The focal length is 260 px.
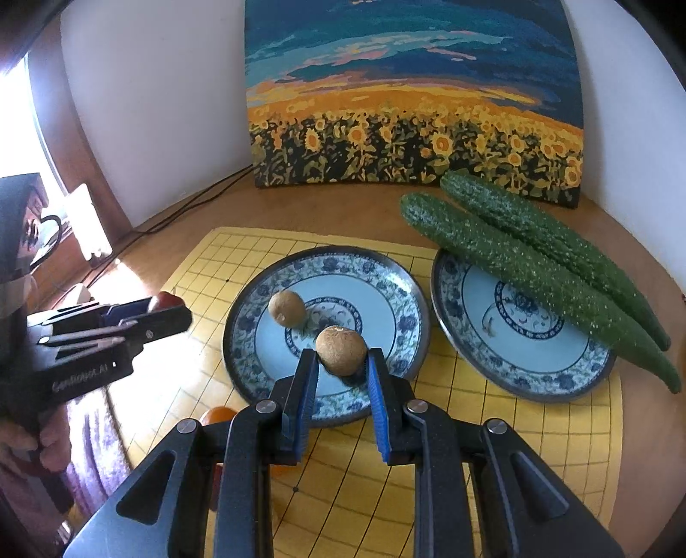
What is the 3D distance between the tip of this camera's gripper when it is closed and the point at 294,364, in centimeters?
5.7

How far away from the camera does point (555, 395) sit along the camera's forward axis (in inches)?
4.47

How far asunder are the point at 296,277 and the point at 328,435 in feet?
0.430

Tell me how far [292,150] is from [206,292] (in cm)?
23.1

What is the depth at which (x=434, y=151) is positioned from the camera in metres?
0.289

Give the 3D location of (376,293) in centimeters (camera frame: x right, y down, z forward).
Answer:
(2.6, 0.4, 20.2)

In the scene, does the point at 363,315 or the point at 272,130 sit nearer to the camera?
the point at 363,315

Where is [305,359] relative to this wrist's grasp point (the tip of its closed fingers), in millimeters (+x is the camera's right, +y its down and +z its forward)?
(-17, -6, -20)

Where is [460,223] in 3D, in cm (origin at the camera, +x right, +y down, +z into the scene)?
(8.5, -4.7, 17.4)

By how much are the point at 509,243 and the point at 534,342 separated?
0.074m

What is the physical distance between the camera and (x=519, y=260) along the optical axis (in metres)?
0.148

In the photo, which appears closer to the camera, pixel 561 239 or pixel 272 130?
pixel 561 239

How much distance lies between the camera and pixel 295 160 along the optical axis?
0.341 meters

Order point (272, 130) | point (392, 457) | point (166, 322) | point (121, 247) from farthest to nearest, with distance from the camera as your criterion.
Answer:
point (121, 247), point (272, 130), point (166, 322), point (392, 457)

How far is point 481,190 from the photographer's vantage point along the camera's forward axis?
0.640 feet

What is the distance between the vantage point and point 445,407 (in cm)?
14.2

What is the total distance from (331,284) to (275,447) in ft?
0.519

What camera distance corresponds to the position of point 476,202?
0.201 metres

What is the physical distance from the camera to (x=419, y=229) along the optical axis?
0.649 feet

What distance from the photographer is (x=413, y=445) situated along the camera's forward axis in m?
0.065

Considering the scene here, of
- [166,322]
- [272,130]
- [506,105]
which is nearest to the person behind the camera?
[166,322]

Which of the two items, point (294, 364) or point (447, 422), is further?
point (294, 364)

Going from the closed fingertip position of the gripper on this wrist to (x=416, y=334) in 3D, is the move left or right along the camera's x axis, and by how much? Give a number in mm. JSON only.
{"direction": "right", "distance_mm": 47}

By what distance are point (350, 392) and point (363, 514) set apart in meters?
0.078

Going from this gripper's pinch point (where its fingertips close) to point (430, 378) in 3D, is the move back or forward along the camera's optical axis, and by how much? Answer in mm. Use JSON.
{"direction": "forward", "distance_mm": 27}

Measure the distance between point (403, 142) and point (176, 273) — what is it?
324 mm

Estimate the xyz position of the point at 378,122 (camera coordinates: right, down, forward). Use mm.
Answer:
(45, -211, 288)
